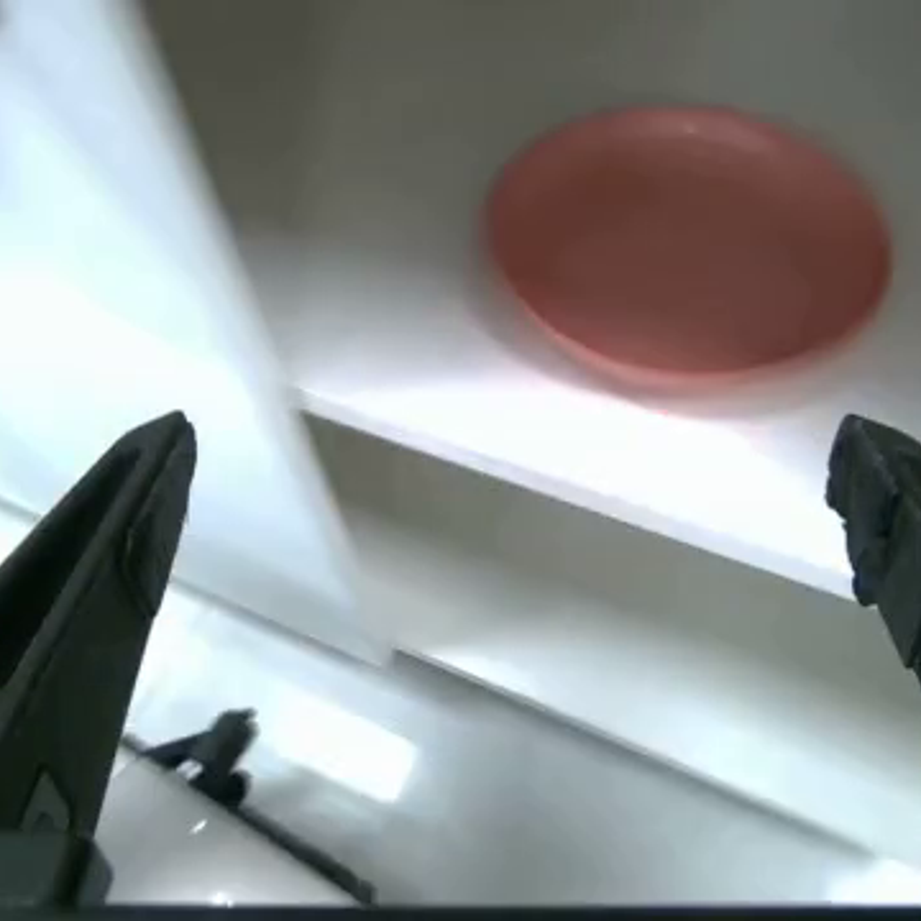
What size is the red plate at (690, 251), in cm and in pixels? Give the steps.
Actual span ~ 16.2 cm
Opposite edges: (484, 251), (891, 251)
Span in pixels = 891 - 484 = 407 px
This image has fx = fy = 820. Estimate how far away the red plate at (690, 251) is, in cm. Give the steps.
Depth = focal length * actual span / span in pixels = 820 * 16.2 / 407 = 32.6 cm
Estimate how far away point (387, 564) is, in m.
0.611
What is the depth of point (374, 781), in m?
0.649
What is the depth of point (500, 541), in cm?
60.3
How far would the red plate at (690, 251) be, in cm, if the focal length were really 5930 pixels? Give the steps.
Depth = focal length * actual span / span in pixels = 5930 * 16.2 / 407 = 236.0 cm
